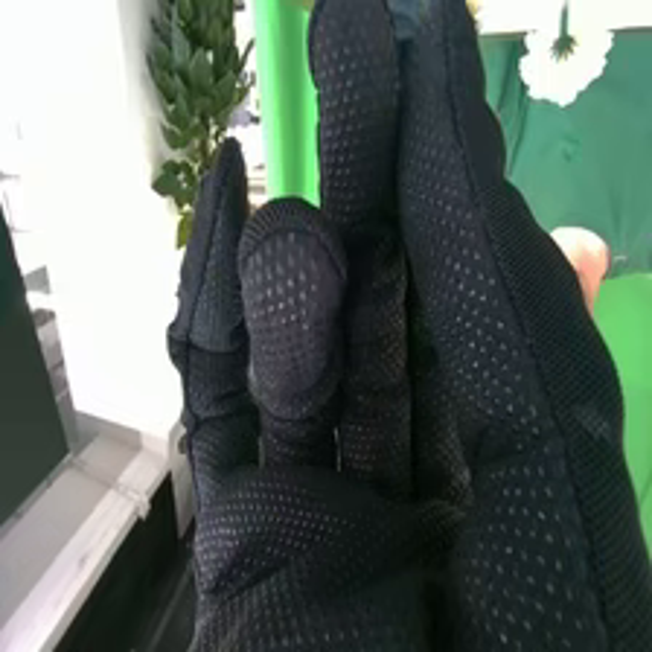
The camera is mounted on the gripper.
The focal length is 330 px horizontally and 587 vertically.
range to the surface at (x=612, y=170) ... 0.59 meters
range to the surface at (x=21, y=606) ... 1.86 meters
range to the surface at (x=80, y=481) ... 2.31 meters
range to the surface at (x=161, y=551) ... 2.42 meters
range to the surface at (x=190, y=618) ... 2.10 meters
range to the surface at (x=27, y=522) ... 2.14 meters
